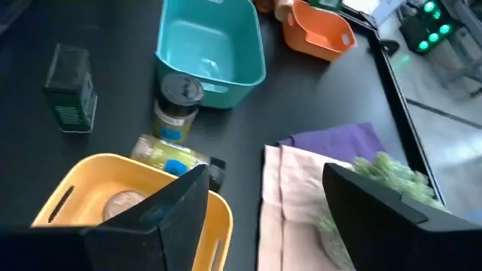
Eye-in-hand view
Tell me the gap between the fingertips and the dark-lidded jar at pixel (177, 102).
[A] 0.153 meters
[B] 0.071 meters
[A] 0.153 meters
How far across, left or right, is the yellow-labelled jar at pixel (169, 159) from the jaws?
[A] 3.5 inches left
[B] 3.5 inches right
[A] 3.5 inches left
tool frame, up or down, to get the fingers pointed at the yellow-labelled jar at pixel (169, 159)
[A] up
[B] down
[B] down
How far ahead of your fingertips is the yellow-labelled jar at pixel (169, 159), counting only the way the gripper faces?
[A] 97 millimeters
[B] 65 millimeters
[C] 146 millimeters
[C] 146 millimeters
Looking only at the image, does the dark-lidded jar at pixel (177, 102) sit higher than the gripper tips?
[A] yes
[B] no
[A] yes
